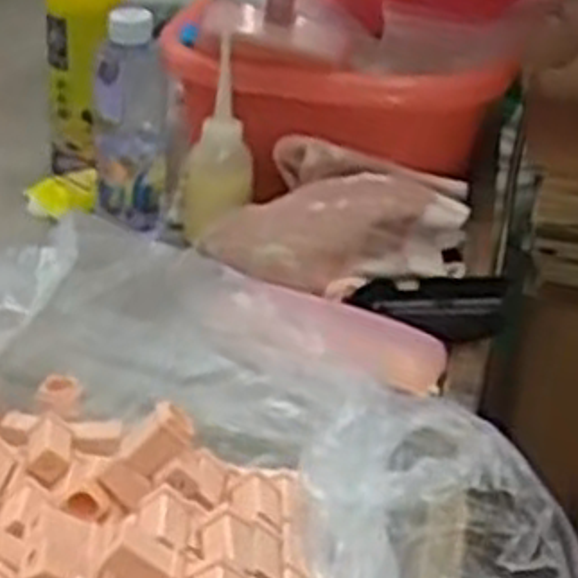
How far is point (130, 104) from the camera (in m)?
0.90
